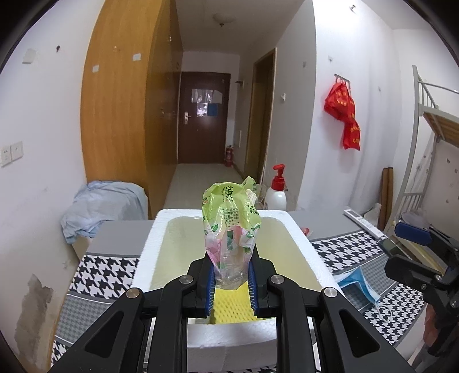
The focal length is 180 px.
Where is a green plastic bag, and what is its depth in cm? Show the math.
Pixel: (231, 218)
Edge pixels: (205, 236), (257, 231)
Span in pixels = √((257 − 205)² + (236 − 231)²) = 52 px
Actual span ≈ 3.2 cm
Depth = focal length × actual span / span in pixels = 180 × 3.2 / 52 = 11.1 cm
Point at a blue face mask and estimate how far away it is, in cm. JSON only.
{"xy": [354, 276], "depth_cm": 27.0}
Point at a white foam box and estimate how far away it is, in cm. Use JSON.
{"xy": [220, 347], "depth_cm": 8.3}
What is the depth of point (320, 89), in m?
1.089
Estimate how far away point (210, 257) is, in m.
0.099
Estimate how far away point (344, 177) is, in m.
1.515
